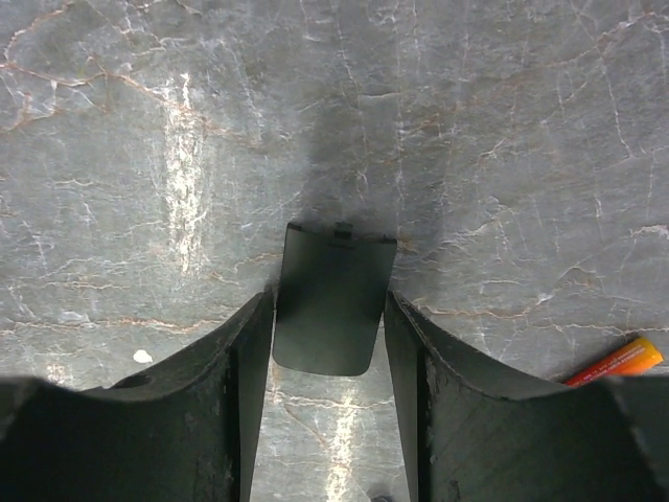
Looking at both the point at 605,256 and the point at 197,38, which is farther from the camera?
the point at 605,256

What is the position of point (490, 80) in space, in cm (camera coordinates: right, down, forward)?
(4.8, -5.2, 12.4)

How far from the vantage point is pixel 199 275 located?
0.149 meters

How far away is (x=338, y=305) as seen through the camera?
0.146m

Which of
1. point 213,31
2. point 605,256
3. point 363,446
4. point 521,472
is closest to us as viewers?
point 521,472

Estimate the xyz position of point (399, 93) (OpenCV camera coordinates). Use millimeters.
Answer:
(21, -49, 126)

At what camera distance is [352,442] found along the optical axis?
0.584 feet

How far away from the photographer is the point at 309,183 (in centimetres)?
13.6

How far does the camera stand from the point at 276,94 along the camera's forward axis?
12.6cm

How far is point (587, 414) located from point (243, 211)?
0.120 metres

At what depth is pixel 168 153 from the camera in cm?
13.3

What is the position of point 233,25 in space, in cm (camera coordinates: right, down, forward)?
(-2.9, -6.6, 11.9)

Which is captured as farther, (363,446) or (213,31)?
(363,446)

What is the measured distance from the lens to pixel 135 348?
0.161 meters

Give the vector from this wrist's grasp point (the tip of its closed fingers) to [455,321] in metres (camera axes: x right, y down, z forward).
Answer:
(0.049, 0.008, 0.006)

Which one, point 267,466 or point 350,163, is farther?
point 267,466

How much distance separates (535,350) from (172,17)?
171 mm

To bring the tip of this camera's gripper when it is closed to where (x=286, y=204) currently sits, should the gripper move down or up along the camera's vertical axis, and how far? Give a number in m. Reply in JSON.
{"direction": "up", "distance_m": 0.034}

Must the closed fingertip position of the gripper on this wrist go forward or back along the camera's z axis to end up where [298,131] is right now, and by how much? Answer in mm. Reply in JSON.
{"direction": "back", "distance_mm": 19}

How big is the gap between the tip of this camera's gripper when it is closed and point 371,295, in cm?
1.7

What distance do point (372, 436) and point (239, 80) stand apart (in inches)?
5.90

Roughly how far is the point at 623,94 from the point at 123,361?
201 millimetres

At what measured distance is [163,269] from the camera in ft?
0.487

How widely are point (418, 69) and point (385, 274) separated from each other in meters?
0.066

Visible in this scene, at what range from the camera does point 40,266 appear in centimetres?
14.9

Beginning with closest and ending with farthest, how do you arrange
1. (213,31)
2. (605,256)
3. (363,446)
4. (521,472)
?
(521,472) < (213,31) < (605,256) < (363,446)

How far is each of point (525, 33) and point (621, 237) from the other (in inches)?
3.06
